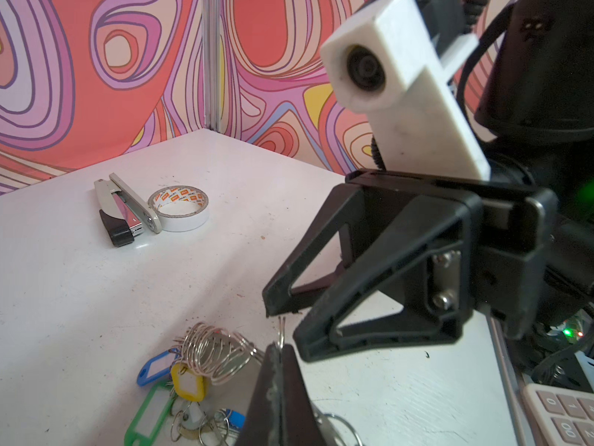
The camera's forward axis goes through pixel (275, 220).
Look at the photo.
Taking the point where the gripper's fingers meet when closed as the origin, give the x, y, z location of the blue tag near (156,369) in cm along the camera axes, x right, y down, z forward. (-10.6, 7.1, 12.2)
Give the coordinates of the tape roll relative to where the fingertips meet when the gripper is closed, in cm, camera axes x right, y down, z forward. (-17.4, -7.6, 34.2)
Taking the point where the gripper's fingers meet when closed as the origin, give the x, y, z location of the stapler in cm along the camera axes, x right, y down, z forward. (-21.8, -5.9, 26.4)
